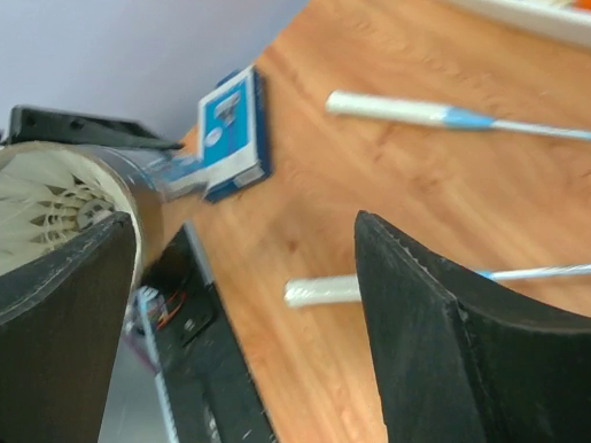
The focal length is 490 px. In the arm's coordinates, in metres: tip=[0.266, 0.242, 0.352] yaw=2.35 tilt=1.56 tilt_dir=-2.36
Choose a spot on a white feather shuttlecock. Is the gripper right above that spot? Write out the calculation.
White feather shuttlecock: pixel (36, 193)
Going straight down, the gripper lands at: (526, 418)
Offset right in the image ≈ -0.060 m
Offset up in the image ≈ 0.020 m
Image right, in the arm's axes = (cos(yaw), sin(yaw)) = (cos(2.35), sin(2.35)) = (-0.703, 0.711)
Image up, in the arm's axes = (-sin(yaw), cos(yaw)) = (-0.711, -0.703)
Move = offset right · image right + offset up · image up = -0.060 · (-0.703, 0.711) + 0.020 · (-0.711, -0.703) = (0.028, -0.057) m
Target = tip + move = (0.266, 0.242) + (0.028, -0.057) = (0.294, 0.185) m
Distance to move = √(0.028² + (-0.057)²) = 0.064 m
Lined up (within 0.02 m)? 0.064 ≥ 0.02, so no
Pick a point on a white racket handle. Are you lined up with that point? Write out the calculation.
White racket handle: pixel (420, 113)
Going straight down, the gripper lands at: (526, 418)
Offset right in the image ≈ -0.001 m
Offset up in the image ≈ 0.288 m
Image right, in the arm's axes = (cos(yaw), sin(yaw)) = (cos(2.35), sin(2.35)) = (-0.703, 0.711)
Image up, in the arm's axes = (-sin(yaw), cos(yaw)) = (-0.711, -0.703)
Move = offset right · image right + offset up · image up = -0.001 · (-0.703, 0.711) + 0.288 · (-0.711, -0.703) = (-0.204, -0.203) m
Target = tip + move = (0.266, 0.242) + (-0.204, -0.203) = (0.062, 0.039) m
Distance to move = √((-0.204)² + (-0.203)²) = 0.288 m
Lined up (within 0.02 m)? 0.288 ≥ 0.02, so no
